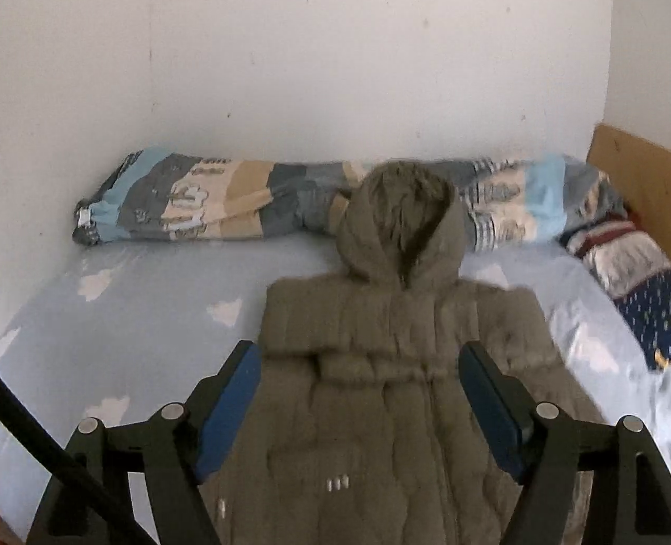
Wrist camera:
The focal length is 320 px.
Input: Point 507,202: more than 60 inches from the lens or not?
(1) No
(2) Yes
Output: (1) No
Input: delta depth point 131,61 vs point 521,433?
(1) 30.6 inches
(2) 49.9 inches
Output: (1) 30.6 inches
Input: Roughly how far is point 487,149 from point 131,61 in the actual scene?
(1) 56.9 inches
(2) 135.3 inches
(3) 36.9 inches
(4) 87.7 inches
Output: (1) 56.9 inches
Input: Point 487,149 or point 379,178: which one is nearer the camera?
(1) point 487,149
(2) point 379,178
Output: (2) point 379,178
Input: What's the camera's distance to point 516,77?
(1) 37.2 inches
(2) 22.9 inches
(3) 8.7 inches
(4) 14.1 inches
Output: (1) 37.2 inches
